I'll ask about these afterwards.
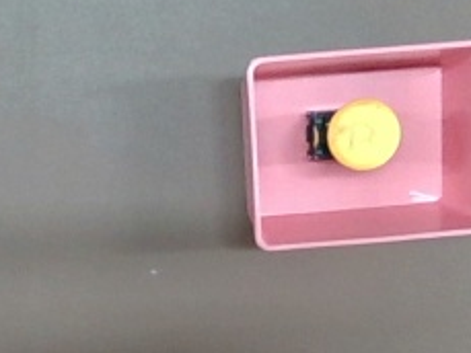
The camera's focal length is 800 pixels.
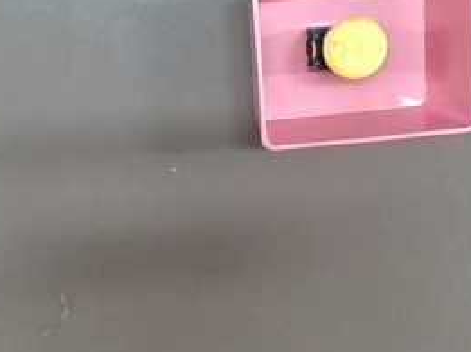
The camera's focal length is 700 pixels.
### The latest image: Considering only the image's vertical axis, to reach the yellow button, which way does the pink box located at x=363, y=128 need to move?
up

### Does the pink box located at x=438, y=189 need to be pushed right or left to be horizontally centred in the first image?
left

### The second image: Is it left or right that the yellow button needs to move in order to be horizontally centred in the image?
left

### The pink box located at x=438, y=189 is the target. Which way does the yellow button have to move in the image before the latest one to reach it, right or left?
right

